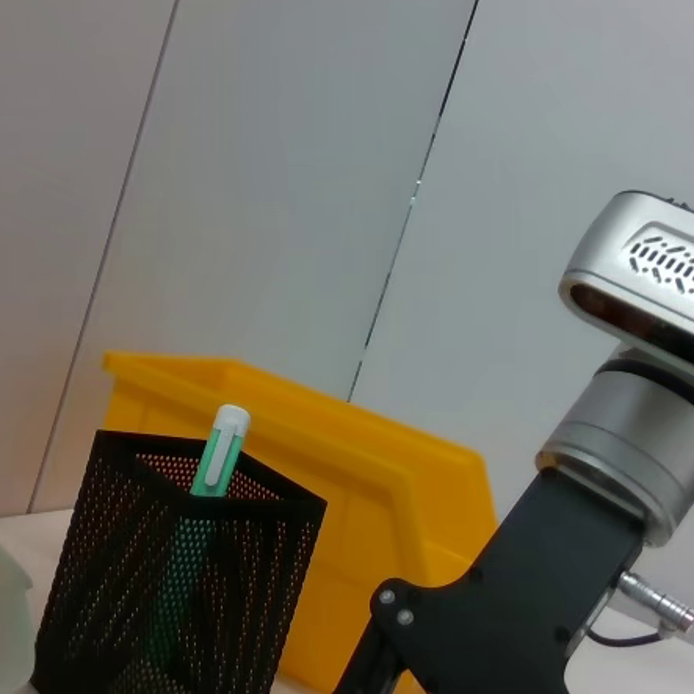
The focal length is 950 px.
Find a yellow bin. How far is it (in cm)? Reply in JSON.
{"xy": [398, 497], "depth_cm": 44.3}
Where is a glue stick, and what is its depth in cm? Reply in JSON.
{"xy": [213, 456], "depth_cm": 41.2}
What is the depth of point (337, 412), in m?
0.601
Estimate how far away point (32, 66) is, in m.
0.492
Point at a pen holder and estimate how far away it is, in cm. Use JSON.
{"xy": [180, 591], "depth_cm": 35.3}
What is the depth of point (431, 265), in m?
0.917
